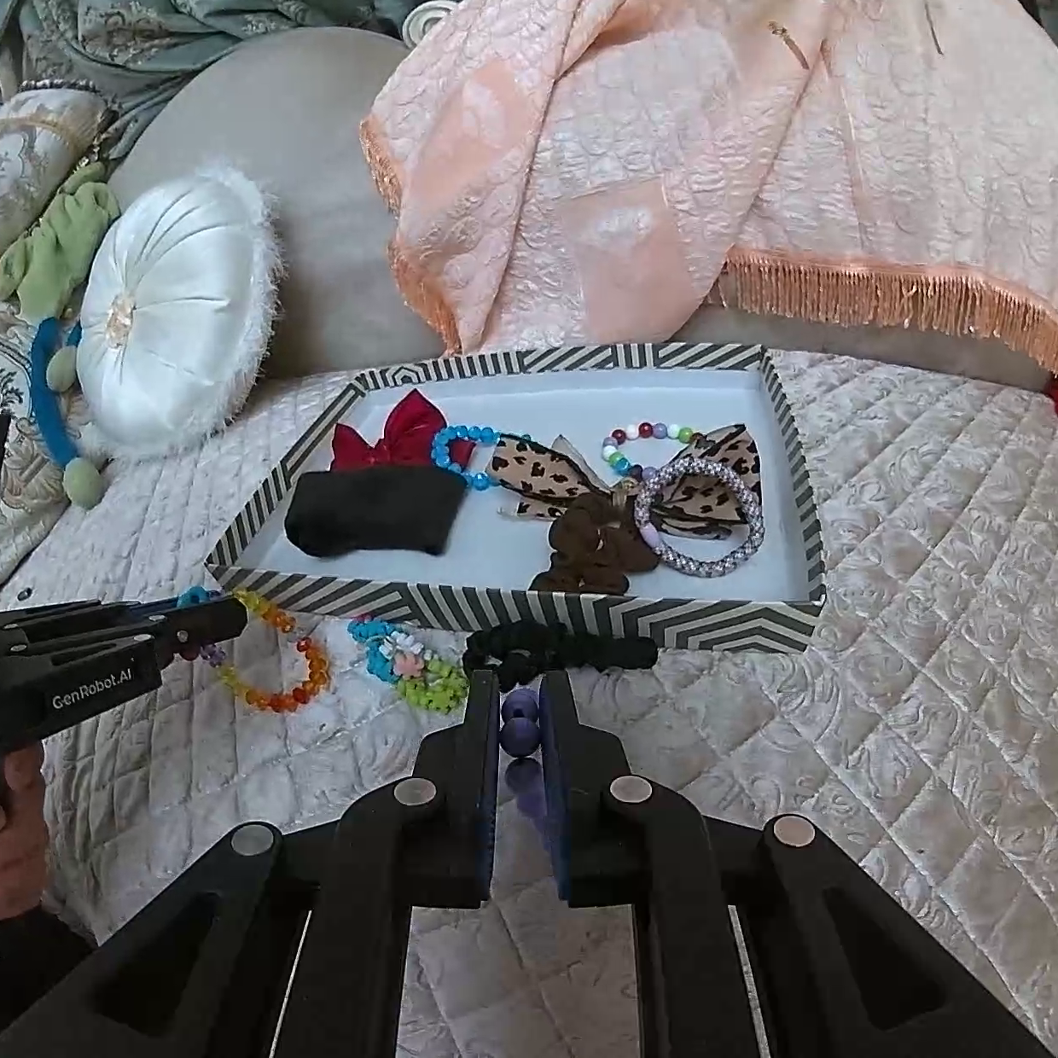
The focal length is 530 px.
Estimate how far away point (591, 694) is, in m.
0.215
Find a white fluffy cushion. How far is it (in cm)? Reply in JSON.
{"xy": [177, 305], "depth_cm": 44.1}
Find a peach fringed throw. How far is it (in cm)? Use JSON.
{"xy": [537, 124], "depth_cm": 34.1}
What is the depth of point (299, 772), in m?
0.213
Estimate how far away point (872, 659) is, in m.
0.187
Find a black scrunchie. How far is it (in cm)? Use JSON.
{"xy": [524, 651], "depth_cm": 22.4}
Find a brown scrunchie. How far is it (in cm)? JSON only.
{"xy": [595, 539], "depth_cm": 23.6}
